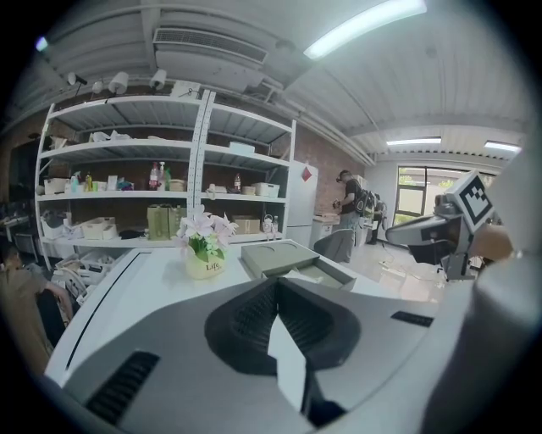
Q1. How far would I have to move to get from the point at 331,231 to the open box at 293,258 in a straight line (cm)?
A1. 213.4cm

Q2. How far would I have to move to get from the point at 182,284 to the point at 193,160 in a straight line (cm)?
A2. 100.4cm

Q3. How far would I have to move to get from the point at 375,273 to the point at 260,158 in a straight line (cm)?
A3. 245.6cm

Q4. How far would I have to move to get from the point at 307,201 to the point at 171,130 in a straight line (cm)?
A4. 205.4cm

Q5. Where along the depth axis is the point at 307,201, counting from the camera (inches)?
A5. 68.4in

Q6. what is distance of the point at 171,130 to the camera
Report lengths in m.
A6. 1.182m

